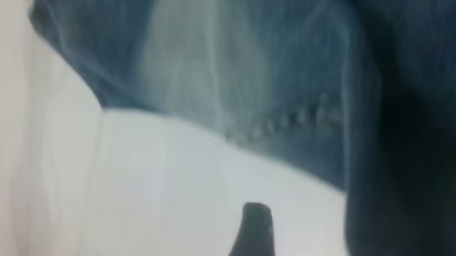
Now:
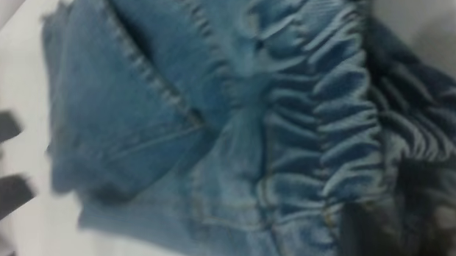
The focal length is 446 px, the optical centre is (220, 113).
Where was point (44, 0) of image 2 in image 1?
out of view
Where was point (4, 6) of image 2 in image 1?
out of view
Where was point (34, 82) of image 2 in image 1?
out of view
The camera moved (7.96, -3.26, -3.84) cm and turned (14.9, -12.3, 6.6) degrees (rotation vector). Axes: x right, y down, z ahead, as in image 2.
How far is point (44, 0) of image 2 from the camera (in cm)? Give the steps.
In image 1: out of view, so can't triangulate
Depth by eye ≈ 55.7 cm
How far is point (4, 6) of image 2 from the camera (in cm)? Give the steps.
In image 1: out of view, so can't triangulate
Depth by eye ≈ 70.7 cm
